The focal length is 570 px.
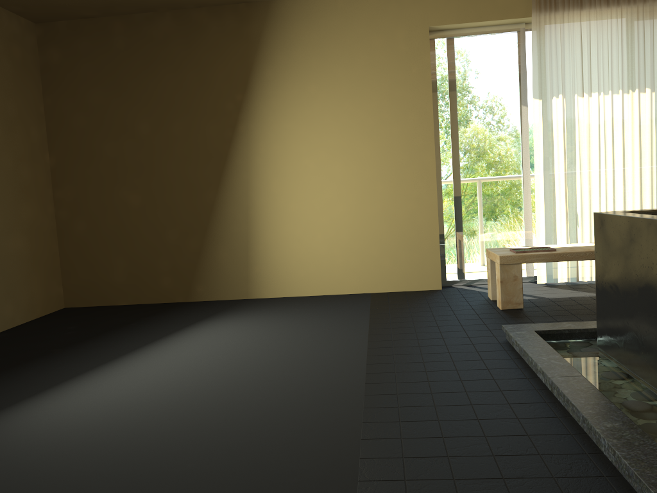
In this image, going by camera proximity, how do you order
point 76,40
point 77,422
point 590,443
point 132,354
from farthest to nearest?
point 76,40
point 132,354
point 77,422
point 590,443

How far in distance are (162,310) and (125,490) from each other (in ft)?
10.6

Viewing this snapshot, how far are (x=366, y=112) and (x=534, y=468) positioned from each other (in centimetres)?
371

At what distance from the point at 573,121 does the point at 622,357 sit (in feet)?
9.20

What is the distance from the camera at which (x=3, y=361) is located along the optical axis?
3.63m

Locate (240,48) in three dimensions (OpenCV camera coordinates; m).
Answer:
(-0.78, -1.70, 5.10)

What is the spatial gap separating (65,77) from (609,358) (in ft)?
16.4

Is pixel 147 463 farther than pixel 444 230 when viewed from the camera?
No

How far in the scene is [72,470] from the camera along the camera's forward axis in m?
2.06

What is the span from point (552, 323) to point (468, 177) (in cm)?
210

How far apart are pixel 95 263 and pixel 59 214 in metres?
0.57

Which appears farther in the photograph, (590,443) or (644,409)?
(644,409)

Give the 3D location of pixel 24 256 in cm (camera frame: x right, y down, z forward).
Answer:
(-261, 16, 489)

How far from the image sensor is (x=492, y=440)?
81.7 inches

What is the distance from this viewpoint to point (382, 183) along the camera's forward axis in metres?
5.09

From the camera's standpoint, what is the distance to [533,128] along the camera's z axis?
4.91 meters

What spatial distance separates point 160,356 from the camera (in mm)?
3509

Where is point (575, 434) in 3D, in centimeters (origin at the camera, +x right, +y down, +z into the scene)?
(91, 72, 209)

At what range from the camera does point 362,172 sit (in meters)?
5.10

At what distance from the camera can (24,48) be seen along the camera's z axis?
505cm

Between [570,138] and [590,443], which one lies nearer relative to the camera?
[590,443]

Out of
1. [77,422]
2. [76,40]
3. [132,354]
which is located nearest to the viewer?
[77,422]

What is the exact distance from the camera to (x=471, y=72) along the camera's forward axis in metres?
5.11
